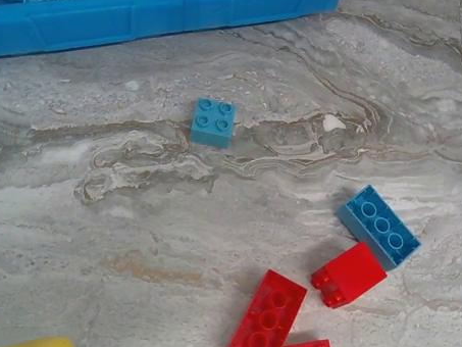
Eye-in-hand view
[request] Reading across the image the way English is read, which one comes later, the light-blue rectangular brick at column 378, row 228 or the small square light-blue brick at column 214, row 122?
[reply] the light-blue rectangular brick
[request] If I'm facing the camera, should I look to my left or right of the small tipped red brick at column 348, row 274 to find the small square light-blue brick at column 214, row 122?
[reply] right
